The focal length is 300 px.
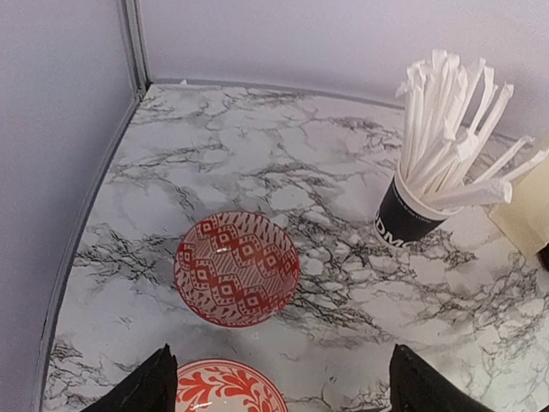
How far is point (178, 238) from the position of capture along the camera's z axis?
1.121 ft

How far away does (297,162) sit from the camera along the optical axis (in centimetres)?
42.8

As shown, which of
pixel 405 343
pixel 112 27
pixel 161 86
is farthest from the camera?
pixel 161 86

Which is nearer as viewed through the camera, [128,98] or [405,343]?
[405,343]

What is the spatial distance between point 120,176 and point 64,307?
7.60 inches

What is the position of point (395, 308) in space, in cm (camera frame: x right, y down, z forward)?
(14.2, 12.0, 31.7)

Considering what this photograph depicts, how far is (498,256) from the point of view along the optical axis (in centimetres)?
37.2

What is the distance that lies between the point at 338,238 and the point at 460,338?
0.684ft

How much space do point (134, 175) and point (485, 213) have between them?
0.556m

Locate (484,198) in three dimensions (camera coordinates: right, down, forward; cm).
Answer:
(14.6, -0.5, 17.2)

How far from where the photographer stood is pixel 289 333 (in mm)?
293

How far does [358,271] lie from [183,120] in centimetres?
34.9

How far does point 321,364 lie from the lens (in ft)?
0.908

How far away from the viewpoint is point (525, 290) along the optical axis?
34.2 cm

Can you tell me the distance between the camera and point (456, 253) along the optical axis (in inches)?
14.50

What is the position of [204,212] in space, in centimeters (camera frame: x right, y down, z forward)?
(-8.7, 0.8, 36.5)

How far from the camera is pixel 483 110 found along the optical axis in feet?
0.820

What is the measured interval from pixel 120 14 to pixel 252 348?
0.562 metres

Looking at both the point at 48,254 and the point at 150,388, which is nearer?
the point at 150,388

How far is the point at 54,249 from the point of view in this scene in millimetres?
315

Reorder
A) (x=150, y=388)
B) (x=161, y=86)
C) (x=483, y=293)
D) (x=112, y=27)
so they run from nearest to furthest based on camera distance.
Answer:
(x=150, y=388) → (x=483, y=293) → (x=112, y=27) → (x=161, y=86)

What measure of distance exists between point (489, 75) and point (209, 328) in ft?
1.298

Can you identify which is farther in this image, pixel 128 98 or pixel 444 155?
pixel 128 98
